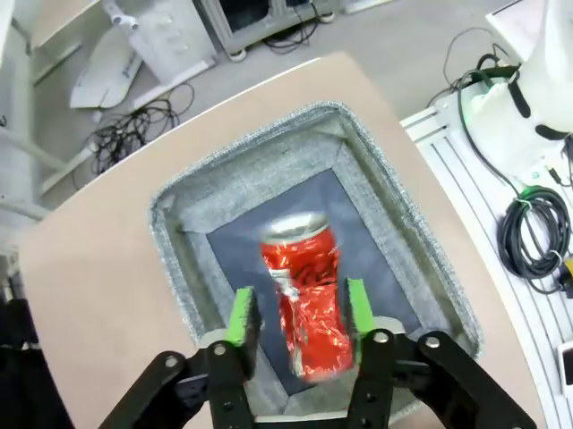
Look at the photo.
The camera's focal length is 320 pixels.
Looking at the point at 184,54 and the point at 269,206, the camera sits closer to the point at 269,206.
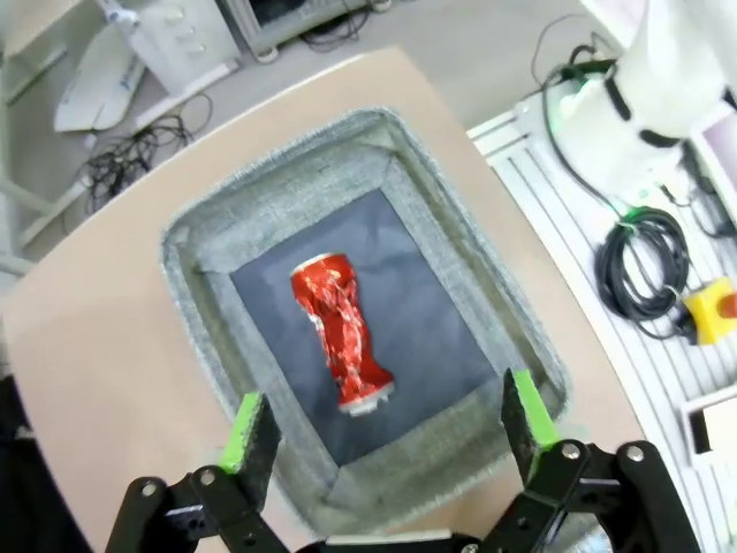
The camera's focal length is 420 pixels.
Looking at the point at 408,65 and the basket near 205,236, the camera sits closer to the basket near 205,236.
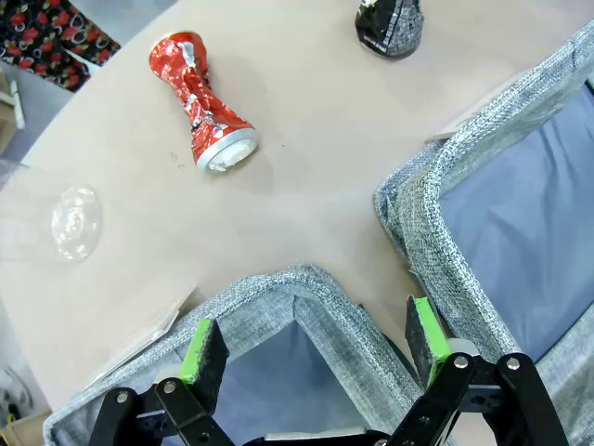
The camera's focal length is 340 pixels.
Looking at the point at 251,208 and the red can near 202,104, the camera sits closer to the red can near 202,104.
